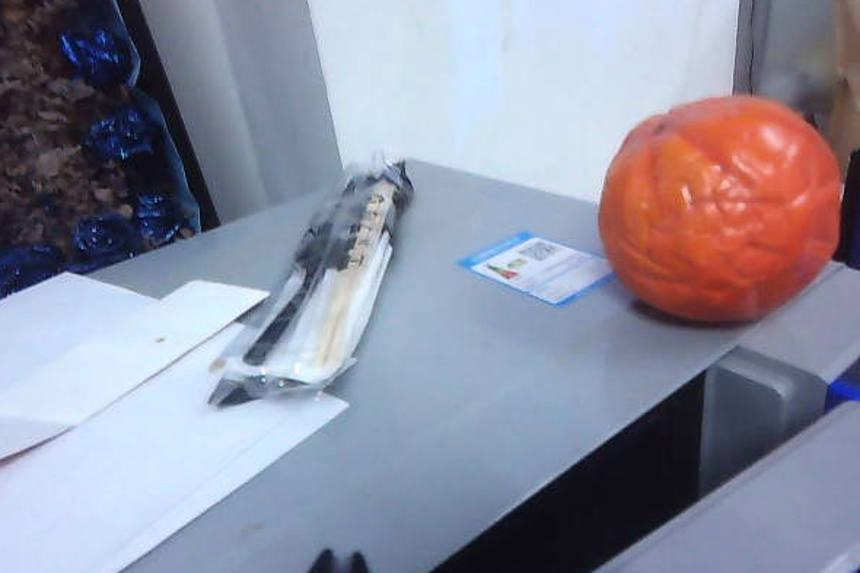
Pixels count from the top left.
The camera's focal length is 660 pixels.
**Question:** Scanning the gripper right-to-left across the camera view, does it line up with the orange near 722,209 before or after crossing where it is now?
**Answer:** Before

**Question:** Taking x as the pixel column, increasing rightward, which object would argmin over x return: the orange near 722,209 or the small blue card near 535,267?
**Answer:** The small blue card

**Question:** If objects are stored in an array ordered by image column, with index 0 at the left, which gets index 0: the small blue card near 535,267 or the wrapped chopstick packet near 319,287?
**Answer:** The wrapped chopstick packet

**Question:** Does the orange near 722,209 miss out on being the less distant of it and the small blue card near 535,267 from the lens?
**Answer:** No

